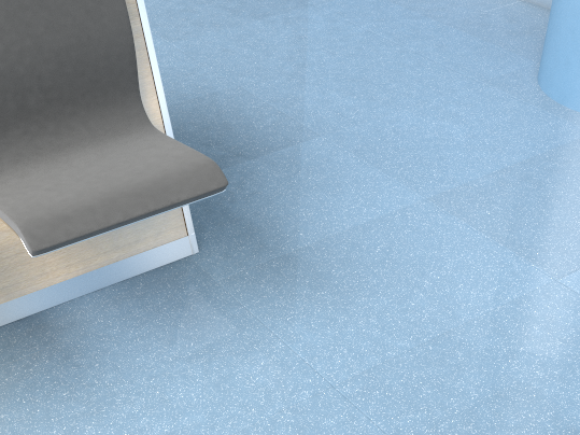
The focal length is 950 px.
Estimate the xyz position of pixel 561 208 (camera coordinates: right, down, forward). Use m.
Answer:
(0.78, -0.02, 2.86)

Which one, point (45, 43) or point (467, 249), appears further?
point (467, 249)

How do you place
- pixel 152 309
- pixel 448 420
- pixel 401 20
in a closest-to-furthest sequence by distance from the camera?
1. pixel 448 420
2. pixel 152 309
3. pixel 401 20

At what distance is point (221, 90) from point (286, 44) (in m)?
0.50

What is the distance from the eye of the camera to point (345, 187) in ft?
9.62

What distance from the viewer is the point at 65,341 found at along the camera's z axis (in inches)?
89.4

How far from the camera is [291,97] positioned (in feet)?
11.4

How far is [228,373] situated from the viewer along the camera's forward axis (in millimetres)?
2198

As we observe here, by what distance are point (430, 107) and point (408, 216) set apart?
740 mm

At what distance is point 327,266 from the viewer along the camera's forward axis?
258 centimetres

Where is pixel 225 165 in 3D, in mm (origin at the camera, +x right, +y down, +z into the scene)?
(-205, -165, 3032)

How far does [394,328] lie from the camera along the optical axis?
2.36m

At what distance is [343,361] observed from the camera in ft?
7.38

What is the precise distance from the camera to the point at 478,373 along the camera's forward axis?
2.23 metres

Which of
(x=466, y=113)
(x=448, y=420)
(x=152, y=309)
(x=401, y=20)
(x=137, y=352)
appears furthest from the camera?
(x=401, y=20)

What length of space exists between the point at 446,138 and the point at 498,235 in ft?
1.91

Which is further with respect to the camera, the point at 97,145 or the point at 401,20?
the point at 401,20

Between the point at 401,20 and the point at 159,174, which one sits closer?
the point at 159,174

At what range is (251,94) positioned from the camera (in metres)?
3.48

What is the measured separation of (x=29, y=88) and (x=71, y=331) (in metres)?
0.59

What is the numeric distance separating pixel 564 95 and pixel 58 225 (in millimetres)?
2082

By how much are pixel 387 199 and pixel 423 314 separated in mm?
555

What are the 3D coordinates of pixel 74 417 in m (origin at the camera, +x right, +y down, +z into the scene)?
(-0.47, 0.44, 2.05)
